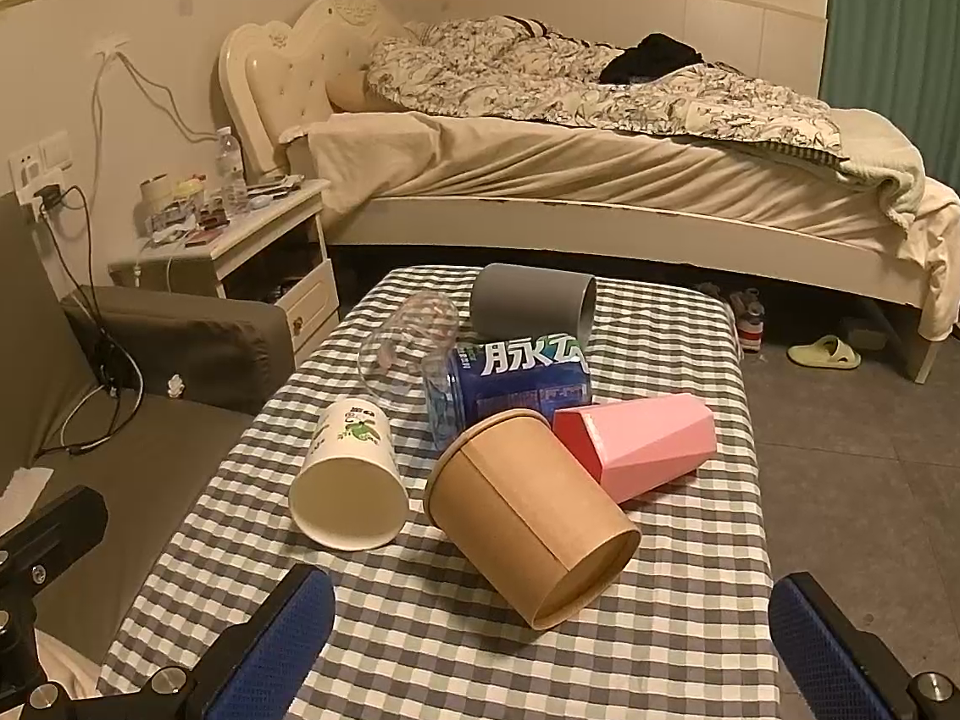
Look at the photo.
Input: would the brown paper cup at pixel (537, 526) be more than 0.03 m across
Answer yes or no.
Output: Yes
Input: Calculate the distance from the white paper cup at pixel (349, 500) to the brown paper cup at pixel (537, 526). Use meters. Just the number.
Output: 0.120
Input: How far is the brown paper cup at pixel (537, 526) from me, looking through this camera, in meters? Just the number.
Output: 0.234
